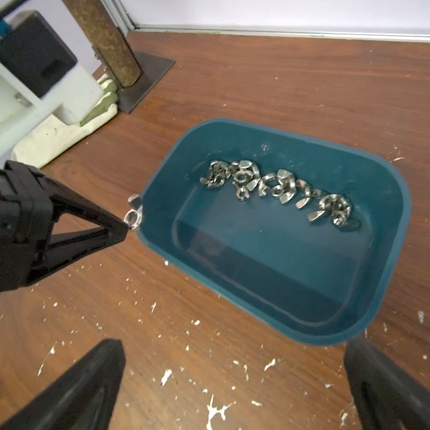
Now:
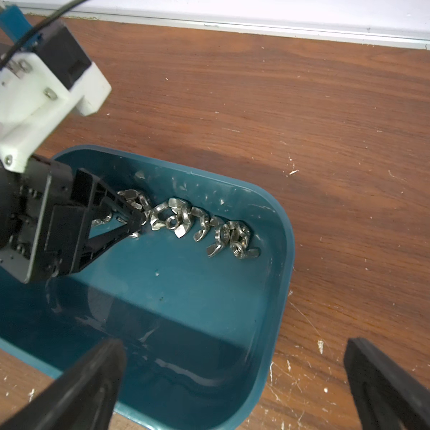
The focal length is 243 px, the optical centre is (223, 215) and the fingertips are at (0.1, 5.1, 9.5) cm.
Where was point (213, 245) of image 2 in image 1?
[316, 212]
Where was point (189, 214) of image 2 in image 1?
[295, 184]
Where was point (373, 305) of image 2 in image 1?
out of view
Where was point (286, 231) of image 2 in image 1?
[404, 198]
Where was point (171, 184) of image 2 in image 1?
[281, 157]
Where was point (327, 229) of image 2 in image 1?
out of view
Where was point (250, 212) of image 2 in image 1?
[353, 187]
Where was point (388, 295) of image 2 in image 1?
out of view
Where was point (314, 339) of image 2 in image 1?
[414, 309]
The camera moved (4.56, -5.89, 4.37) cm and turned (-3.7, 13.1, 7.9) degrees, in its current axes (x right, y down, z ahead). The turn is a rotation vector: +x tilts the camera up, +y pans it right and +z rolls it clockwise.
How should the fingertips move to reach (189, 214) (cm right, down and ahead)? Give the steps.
In image 1: (295, 184)
Lens distortion: small
Without the rotation = (295, 184) rotated by (3.7, -13.1, -7.9) degrees = (232, 164)
Parallax in y = 164 - 214 = -50 px
Pixels from centre = 164 - 215 = -51 px
Depth = (focal length * move down - pixels from centre * move ahead) / parallax = (243 * (-5.89) - (-51) * 4.37) / (-50) = (-1431.27 - (-222.87)) / (-50) = -1208.4 / (-50) = 24.2 cm
Right of the camera = (x - centre x) * depth / focal length = (189 - 223) * 24.2 / 243 = -3.4 cm
Down from the camera = (y - centre y) * depth / focal length = (214 - 215) * 24.2 / 243 = -0.1 cm
Offset = (right, down, depth) - fingertips = (-3.4, -0.1, 24.2) - (0.1, 5.1, 9.5) = (-3.5, -5.2, 14.7) cm
Between the fingers? no
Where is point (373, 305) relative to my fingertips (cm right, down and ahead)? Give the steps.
In image 1: out of view, so can't triangulate
Depth: about 21.3 cm
Right of the camera: about 13.2 cm
Down from the camera: about 7.4 cm
Offset = (right, down, depth) - fingertips = (13.2, 7.4, 21.3) - (0.1, 5.1, 9.5) = (13.1, 2.3, 11.8) cm
Between the fingers? no
